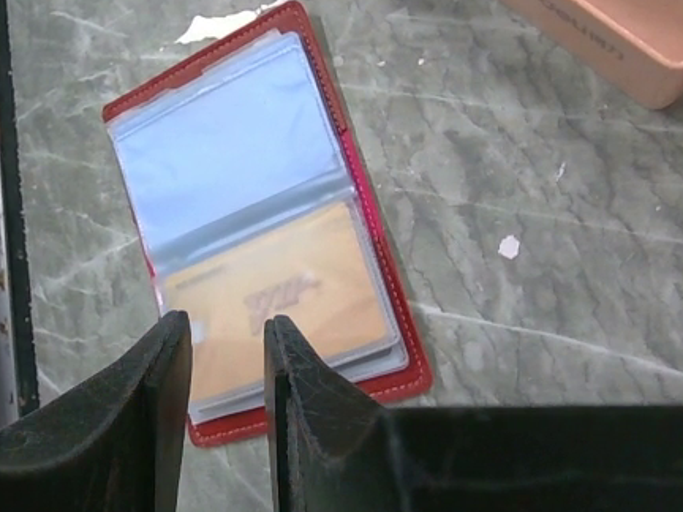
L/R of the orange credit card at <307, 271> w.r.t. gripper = right
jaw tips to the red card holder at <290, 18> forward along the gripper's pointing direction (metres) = 0.146
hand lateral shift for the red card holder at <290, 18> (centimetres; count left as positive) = -1.8
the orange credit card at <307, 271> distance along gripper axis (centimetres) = 6.2
